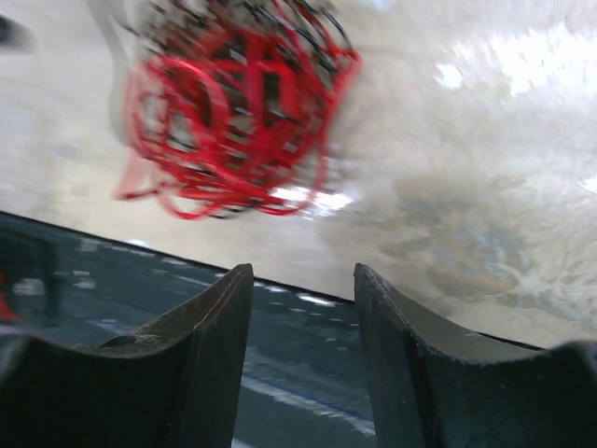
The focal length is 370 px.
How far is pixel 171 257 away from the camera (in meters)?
0.227

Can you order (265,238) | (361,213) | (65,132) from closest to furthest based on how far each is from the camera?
1. (361,213)
2. (265,238)
3. (65,132)

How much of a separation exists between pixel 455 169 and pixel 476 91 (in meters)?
0.031

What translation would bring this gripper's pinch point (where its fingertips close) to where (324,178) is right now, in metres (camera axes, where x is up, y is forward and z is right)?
(0.042, 0.028, 0.010)

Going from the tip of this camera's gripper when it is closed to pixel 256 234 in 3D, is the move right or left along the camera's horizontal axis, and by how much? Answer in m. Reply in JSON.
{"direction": "left", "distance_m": 0.026}

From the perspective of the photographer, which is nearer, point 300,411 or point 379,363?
point 379,363

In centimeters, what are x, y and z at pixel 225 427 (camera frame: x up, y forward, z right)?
(-5.5, 10.1, -2.2)

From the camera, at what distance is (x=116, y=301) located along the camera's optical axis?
252mm

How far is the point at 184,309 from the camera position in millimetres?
96

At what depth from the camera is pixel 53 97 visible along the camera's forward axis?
9.33 inches

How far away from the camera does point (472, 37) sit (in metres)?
0.141

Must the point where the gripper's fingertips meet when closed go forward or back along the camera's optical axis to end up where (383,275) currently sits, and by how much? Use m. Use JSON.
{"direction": "forward", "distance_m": 0.027}

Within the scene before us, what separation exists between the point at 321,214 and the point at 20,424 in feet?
0.505

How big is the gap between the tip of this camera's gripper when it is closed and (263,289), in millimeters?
60

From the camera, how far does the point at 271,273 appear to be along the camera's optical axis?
0.659 feet

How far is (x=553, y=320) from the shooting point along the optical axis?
0.152m

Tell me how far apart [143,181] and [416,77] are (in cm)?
16.5

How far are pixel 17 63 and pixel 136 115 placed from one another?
113 mm

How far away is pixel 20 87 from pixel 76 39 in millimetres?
65

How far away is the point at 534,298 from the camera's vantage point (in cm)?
15.3

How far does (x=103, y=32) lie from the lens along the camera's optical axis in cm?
21.0

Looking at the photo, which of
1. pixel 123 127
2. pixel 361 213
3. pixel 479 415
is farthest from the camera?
pixel 123 127

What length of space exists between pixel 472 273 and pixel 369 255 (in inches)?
1.81

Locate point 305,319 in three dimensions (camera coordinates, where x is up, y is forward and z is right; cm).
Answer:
(-4.8, 19.7, 0.0)

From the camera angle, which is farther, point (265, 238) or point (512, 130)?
point (265, 238)

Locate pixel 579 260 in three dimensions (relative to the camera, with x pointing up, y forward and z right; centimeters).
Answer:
(-1.2, 14.3, 10.8)

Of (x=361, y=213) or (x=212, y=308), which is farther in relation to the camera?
(x=361, y=213)
